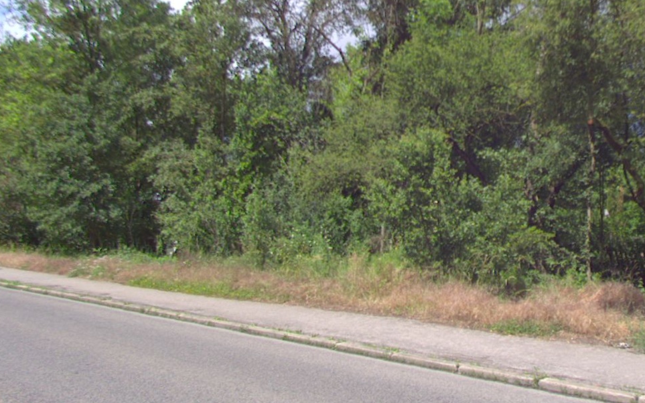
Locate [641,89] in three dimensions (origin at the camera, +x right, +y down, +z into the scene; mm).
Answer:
(4166, -1432, 8207)

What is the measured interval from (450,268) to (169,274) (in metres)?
7.89

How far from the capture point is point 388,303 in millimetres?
11022

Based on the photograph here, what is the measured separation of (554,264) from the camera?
13578mm

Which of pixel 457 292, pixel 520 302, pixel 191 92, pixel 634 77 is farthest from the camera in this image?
pixel 191 92

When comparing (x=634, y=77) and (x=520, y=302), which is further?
(x=520, y=302)

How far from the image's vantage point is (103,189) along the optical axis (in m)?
24.8

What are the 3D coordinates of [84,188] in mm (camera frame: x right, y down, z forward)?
(-8082, -447, 24919)

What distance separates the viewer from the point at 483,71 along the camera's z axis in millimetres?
14610

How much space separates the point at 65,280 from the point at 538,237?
1332 centimetres

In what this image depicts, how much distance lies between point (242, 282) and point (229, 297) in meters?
0.39

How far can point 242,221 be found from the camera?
19198mm

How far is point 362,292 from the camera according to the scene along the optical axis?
11.9 meters

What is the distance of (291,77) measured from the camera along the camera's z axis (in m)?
24.4

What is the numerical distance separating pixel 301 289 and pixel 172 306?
95.4 inches

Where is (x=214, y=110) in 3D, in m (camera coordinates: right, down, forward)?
(-3.92, -3.35, 26.22)

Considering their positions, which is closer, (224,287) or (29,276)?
(224,287)

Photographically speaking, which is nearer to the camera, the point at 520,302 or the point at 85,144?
the point at 520,302

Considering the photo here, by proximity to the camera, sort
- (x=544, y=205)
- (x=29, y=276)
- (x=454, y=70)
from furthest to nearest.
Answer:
(x=29, y=276) > (x=454, y=70) > (x=544, y=205)

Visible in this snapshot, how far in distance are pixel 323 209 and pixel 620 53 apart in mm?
12477

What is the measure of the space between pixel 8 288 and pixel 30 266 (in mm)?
5134

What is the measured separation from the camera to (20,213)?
100.0 ft

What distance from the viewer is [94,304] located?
14.1 m
